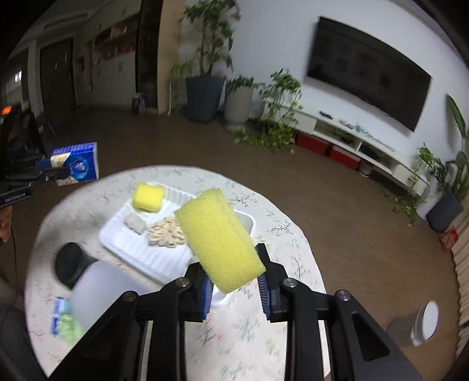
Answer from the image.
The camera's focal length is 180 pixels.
Q: In the real world, how wide is the yellow sponge at (217, 239)? No need to be exact.
A: roughly 3 centimetres
Q: length the yellow sponge at (217, 239) please
No need to be exact.
A: roughly 5 centimetres
Q: Estimate depth: the yellow sponge at (217, 239). No need to be exact.
A: roughly 9 centimetres
